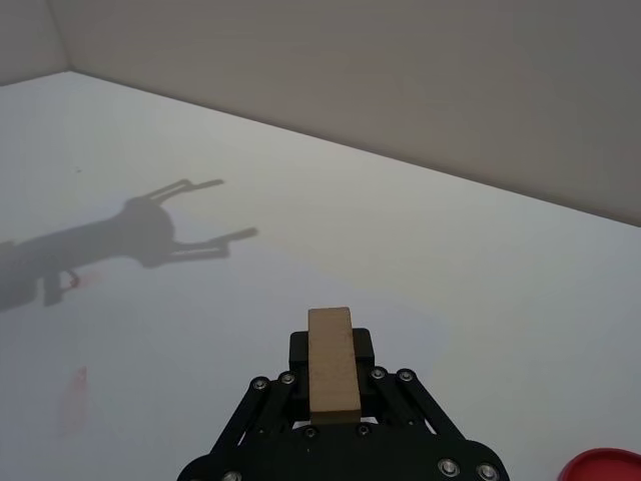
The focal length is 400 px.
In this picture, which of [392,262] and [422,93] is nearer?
[392,262]

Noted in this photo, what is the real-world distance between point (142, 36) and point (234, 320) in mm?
471

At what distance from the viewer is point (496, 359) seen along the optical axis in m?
0.222

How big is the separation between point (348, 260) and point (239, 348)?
0.340ft

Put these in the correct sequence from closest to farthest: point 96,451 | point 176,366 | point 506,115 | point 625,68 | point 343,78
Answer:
1. point 96,451
2. point 176,366
3. point 625,68
4. point 506,115
5. point 343,78

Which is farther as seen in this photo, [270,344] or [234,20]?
[234,20]

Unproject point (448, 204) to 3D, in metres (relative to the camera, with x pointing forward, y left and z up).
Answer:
(0.350, -0.115, 0.032)

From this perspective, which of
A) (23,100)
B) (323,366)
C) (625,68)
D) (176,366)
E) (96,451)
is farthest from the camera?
(23,100)

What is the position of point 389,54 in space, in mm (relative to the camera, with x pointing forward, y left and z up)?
(368, -66, 175)

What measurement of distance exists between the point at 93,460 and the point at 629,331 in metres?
0.302

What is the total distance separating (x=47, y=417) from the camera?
0.617ft

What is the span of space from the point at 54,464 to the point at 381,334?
0.170 metres

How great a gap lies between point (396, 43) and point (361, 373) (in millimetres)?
317

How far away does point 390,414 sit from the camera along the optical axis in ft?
0.426

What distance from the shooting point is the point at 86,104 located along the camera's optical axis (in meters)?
0.534

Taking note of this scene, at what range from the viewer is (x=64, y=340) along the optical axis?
0.224 meters

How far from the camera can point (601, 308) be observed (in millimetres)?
255

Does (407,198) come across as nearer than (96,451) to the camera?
No

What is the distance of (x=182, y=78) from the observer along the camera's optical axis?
533mm

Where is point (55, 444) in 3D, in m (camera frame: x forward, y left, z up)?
(0.178, 0.120, -0.093)

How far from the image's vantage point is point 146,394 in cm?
19.9

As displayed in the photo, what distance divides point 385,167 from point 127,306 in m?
0.268

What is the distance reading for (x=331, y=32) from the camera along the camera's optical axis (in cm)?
38.7
